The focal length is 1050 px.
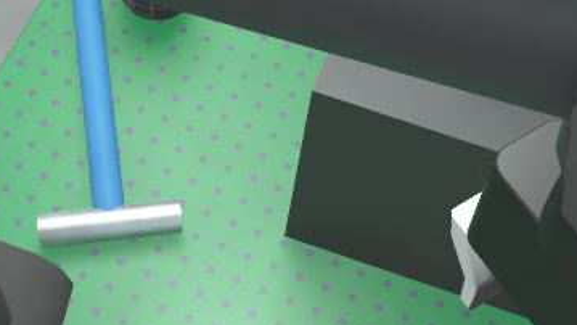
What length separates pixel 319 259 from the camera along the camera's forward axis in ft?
2.752

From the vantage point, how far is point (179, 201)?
82.6cm

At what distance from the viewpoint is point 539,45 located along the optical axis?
0.238m

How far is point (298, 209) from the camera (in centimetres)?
80.1

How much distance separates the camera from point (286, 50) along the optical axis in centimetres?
93.5

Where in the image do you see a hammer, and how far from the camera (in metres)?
(102, 150), 0.842 metres

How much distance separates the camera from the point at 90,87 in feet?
2.854

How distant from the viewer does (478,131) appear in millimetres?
656
